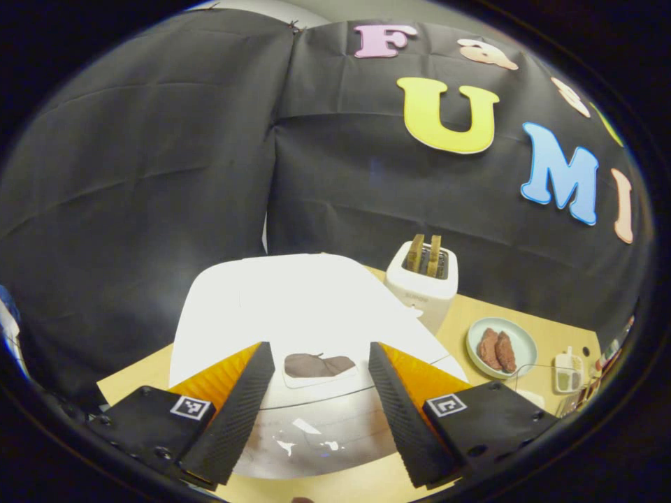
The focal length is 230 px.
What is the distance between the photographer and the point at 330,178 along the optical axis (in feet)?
2.617

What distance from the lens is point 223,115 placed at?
1.978 ft

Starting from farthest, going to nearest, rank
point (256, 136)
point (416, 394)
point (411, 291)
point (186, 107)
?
point (256, 136) → point (186, 107) → point (411, 291) → point (416, 394)

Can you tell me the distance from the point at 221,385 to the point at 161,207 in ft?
2.389

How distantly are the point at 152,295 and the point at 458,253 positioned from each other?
109.1cm

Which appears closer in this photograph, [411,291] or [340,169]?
[411,291]

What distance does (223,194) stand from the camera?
2.416 ft

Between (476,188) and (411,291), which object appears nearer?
(411,291)

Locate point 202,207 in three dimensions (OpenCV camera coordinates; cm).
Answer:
(-47.2, -18.1, 68.1)

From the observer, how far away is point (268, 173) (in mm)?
877

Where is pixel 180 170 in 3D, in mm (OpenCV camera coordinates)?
(-505, -313, 563)

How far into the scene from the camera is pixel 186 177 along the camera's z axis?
23.27 inches

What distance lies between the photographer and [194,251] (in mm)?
703

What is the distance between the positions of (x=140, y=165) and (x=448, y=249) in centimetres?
105.1

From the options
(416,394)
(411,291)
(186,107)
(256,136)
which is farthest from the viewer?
(256,136)

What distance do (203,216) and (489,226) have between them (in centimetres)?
98.9

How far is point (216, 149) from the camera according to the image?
0.642 metres

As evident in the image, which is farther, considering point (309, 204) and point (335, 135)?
point (309, 204)

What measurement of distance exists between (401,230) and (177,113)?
35.87 inches

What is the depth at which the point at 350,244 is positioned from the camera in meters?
0.859

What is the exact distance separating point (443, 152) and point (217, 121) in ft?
2.596

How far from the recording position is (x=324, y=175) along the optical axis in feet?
2.630

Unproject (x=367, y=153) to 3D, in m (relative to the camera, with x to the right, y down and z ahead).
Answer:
(0.117, -0.387, 0.703)
